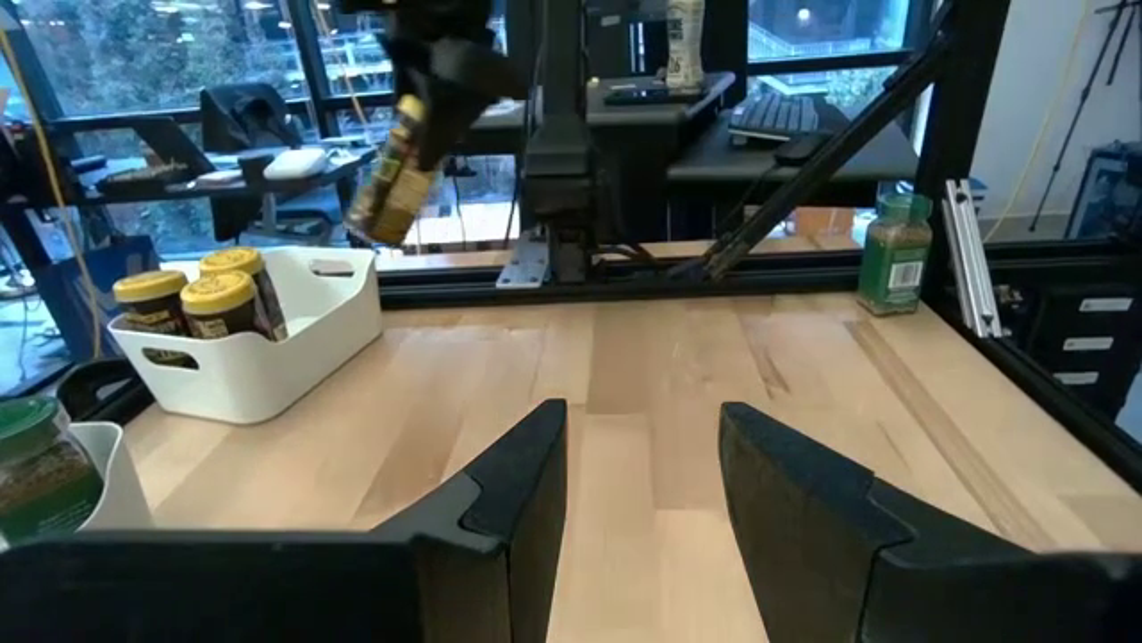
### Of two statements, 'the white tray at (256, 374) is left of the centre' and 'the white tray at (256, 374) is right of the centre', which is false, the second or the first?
The second.

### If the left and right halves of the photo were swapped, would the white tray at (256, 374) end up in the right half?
Yes.

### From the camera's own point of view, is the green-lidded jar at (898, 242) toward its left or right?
Right.

